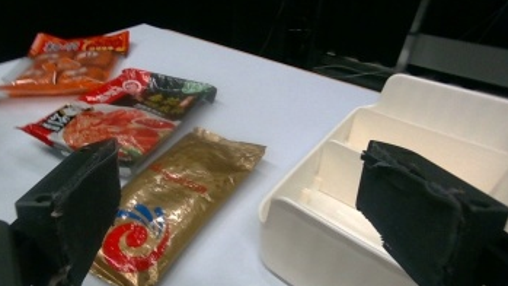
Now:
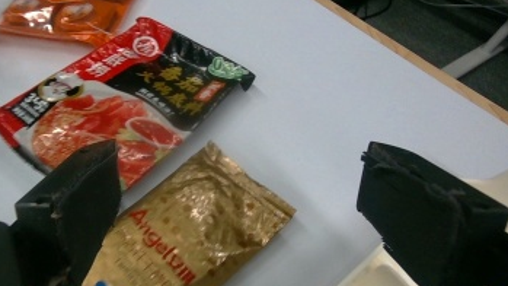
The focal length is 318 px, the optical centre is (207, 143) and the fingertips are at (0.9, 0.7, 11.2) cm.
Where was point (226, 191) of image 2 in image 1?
[215, 147]
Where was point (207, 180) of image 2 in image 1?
[199, 143]
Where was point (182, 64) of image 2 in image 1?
[162, 92]
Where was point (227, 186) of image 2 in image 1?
[214, 145]
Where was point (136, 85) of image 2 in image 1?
[132, 102]
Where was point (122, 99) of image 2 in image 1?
[125, 110]
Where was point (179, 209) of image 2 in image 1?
[185, 159]
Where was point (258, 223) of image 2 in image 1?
[242, 159]
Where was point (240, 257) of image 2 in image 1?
[236, 177]
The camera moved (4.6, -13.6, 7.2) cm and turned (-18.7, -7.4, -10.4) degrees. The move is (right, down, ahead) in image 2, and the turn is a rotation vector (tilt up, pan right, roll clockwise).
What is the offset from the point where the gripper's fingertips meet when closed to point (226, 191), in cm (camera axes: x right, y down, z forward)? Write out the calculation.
Match in image 1: (215, 147)
Lens distortion: small
Without the rotation = (215, 147) rotated by (18.7, 7.4, 10.4) degrees = (267, 45)
Parallax in y = 45 − 191 = -146 px
Pixels from centre = 45 − 143 = -98 px
Depth = (focal length × move down − pixels from centre × move ahead) / parallax = (318 × (-13.6) − (-98) × 7.2) / (-146) = (-4324.8 − (-705.6)) / (-146) = -3619.2 / (-146) = 24.8 cm
Right of the camera = (x − centre x) × depth / focal length = (226 − 207) × 24.8 / 318 = 1.5 cm
Down from the camera = (y − centre y) × depth / focal length = (191 − 143) × 24.8 / 318 = 3.7 cm
Offset = (right, down, depth) − fingertips = (1.5, 3.7, 24.8) − (0.9, 0.7, 11.2) = (0.6, 3.0, 13.6) cm
Between the fingers? no
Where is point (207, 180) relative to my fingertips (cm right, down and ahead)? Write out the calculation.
Match in image 1: (199, 143)
Lens distortion: small
Without the rotation = (199, 143) rotated by (18.7, 7.4, 10.4) degrees = (251, 38)
Parallax in y = 38 − 180 = -142 px
Pixels from centre = 38 − 143 = -105 px
Depth = (focal length × move down − pixels from centre × move ahead) / parallax = (318 × (-13.6) − (-105) × 7.2) / (-142) = (-4324.8 − (-756)) / (-142) = -3568.8 / (-142) = 25.1 cm
Right of the camera = (x − centre x) × depth / focal length = (207 − 207) × 25.1 / 318 = 0.0 cm
Down from the camera = (y − centre y) × depth / focal length = (180 − 143) × 25.1 / 318 = 2.9 cm
Offset = (right, down, depth) − fingertips = (0.0, 2.9, 25.1) − (0.9, 0.7, 11.2) = (-0.9, 2.2, 13.9) cm
Between the fingers? no
